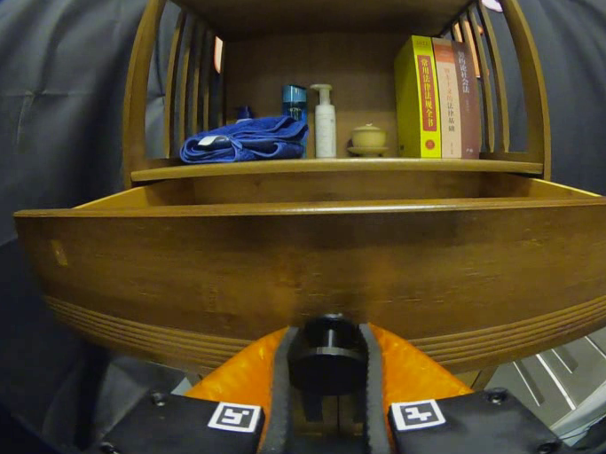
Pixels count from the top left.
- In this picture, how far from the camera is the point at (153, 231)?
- 5.7 in
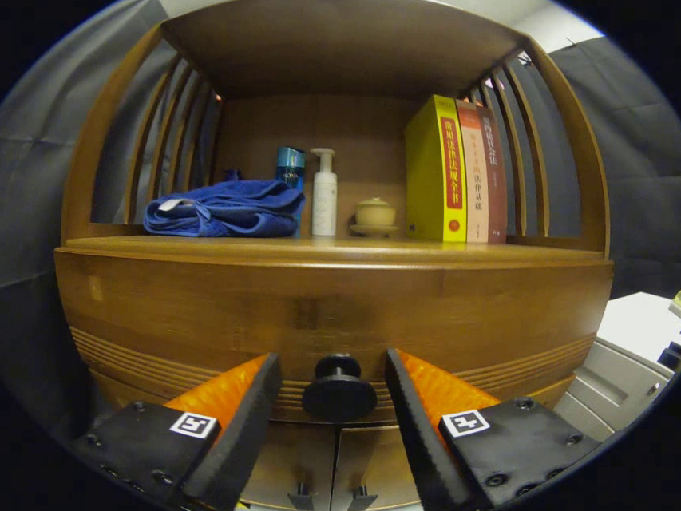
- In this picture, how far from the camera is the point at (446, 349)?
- 6.2 in
